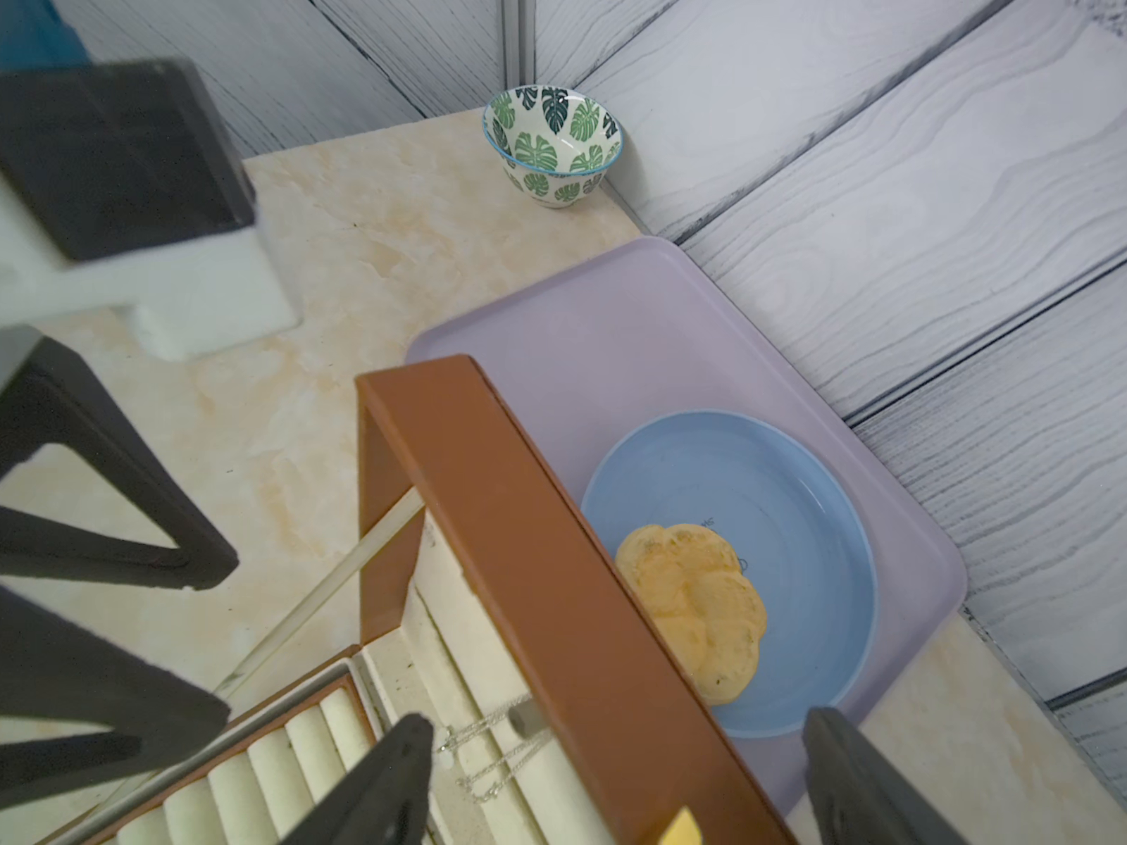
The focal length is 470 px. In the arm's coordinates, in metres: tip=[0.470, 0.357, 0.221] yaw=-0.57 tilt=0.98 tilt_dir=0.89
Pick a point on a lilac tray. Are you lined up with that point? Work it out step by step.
Lilac tray: pixel (624, 341)
Going straight down, the gripper lands at: (618, 721)
Error right in the picture ≈ 0.036 m
Error up in the picture ≈ 0.265 m
Picture right, in the arm's axes = (cos(yaw), sin(yaw)) = (cos(-0.57), sin(-0.57)) = (0.842, -0.540)
Picture up, in the arm's axes = (-sin(yaw), cos(yaw)) = (0.540, 0.842)
Move = error right * picture right + error up * picture up = 0.036 * (0.842, -0.540) + 0.265 * (0.540, 0.842) = (0.173, 0.204) m
New position = tip + move = (0.470, 0.357) + (0.173, 0.204) = (0.643, 0.561) m
Length of the move = sqrt(0.173^2 + 0.204^2) = 0.267 m
Lined up (within 0.02 m)? 0.267 >= 0.02, so no
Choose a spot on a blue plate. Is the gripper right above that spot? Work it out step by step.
Blue plate: pixel (708, 467)
Going straight down, the gripper lands at: (618, 721)
Error right in the picture ≈ 0.096 m
Error up in the picture ≈ 0.154 m
Picture right, in the arm's axes = (cos(yaw), sin(yaw)) = (cos(-0.57), sin(-0.57)) = (0.842, -0.540)
Picture up, in the arm's axes = (-sin(yaw), cos(yaw)) = (0.540, 0.842)
Move = error right * picture right + error up * picture up = 0.096 * (0.842, -0.540) + 0.154 * (0.540, 0.842) = (0.164, 0.078) m
New position = tip + move = (0.470, 0.357) + (0.164, 0.078) = (0.634, 0.435) m
Length of the move = sqrt(0.164^2 + 0.078^2) = 0.182 m
Lined up (within 0.02 m)? 0.182 >= 0.02, so no
